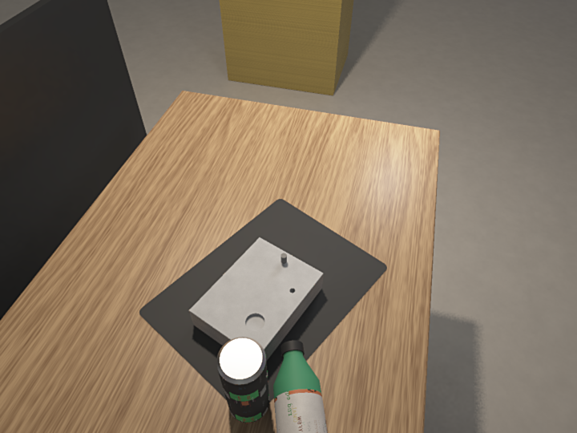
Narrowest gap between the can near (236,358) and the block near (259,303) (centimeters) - 1.6 centimeters
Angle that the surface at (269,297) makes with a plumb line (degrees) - 90°
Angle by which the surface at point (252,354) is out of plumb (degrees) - 90°
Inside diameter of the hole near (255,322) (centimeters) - 2.7 centimeters
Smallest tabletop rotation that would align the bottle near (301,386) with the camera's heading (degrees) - 6°
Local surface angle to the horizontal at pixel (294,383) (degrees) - 8°
